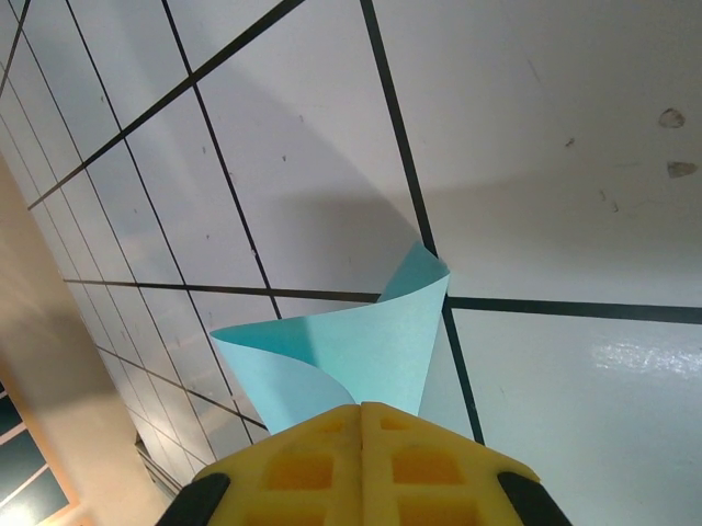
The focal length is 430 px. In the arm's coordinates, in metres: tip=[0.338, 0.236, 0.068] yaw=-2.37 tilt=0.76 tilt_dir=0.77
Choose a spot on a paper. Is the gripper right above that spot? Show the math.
Paper: pixel (305, 366)
Going straight down, the gripper lands at: (486, 320)
Gap right in the picture: about -0.029 m
Gap up in the picture: about -0.005 m
Picture right, in the arm's axes = (cos(yaw), sin(yaw)) = (cos(-2.37), sin(-2.37)) = (-0.717, -0.697)
Picture up, in the arm's axes = (-sin(yaw), cos(yaw)) = (0.697, -0.717)
Move = gap right * picture right + gap up * picture up = -0.029 * (-0.717, -0.697) + (-0.005) * (0.697, -0.717) = (0.017, 0.024) m
Target = tip + move = (0.338, 0.236) + (0.017, 0.024) = (0.355, 0.260) m
Length of the move = sqrt(0.017^2 + 0.024^2) = 0.029 m
Lined up (within 0.02 m)? 0.029 >= 0.02, so no
